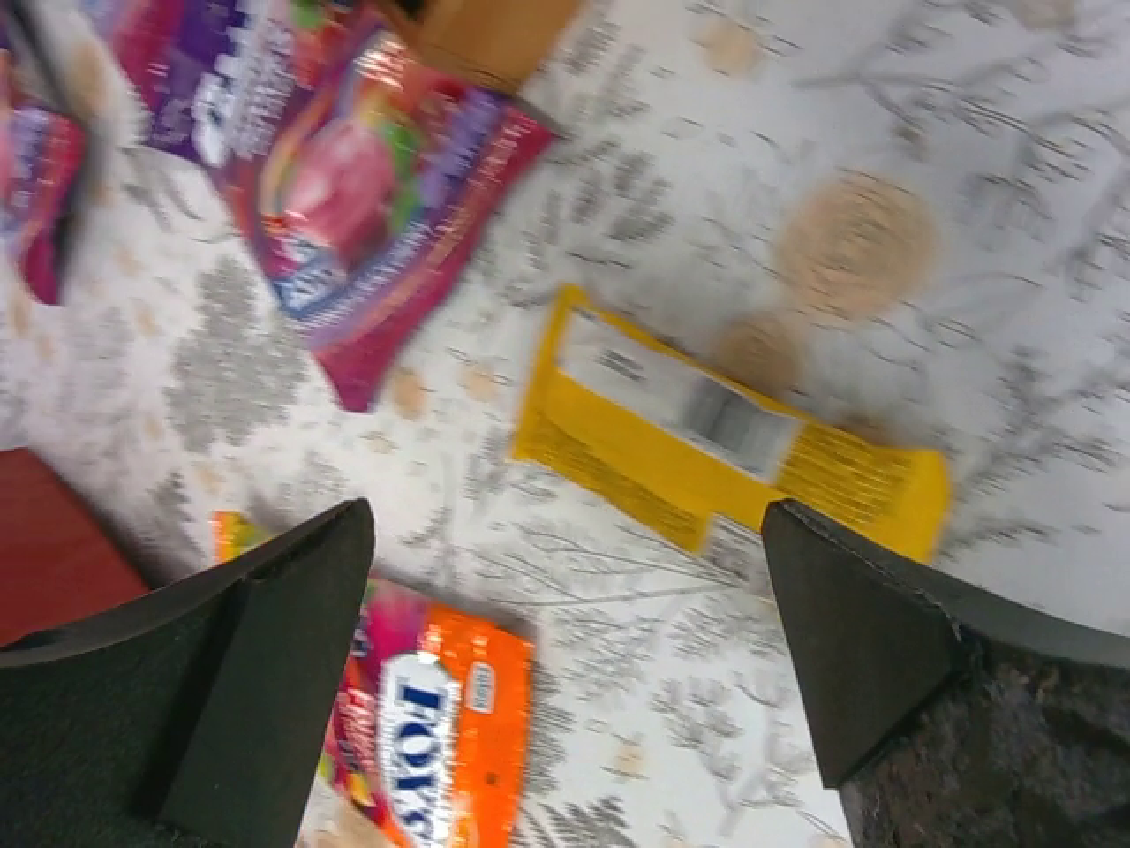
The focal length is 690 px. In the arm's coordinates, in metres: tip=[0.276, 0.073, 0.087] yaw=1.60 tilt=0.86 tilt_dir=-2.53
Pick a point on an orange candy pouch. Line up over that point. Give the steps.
Orange candy pouch: pixel (426, 734)
Going straight down, the gripper lands at: (681, 464)
Gap right in the picture ≈ -0.110 m
Gap up in the picture ≈ -0.127 m
Picture right, in the arm's axes = (cos(yaw), sin(yaw)) = (cos(1.60), sin(1.60)) = (-0.029, 1.000)
Picture up, in the arm's axes = (-sin(yaw), cos(yaw)) = (-1.000, -0.029)
Move = gap right × picture right + gap up × picture up = -0.110 × (-0.029, 1.000) + (-0.127) × (-1.000, -0.029) = (0.130, -0.106) m
Goal = tip + move = (0.276, 0.073) + (0.130, -0.106) = (0.406, -0.033) m
Length of the move = √(0.130² + (-0.106)²) = 0.168 m
Lined up before moving (within 0.02 m)? 0.168 ≥ 0.02, so no
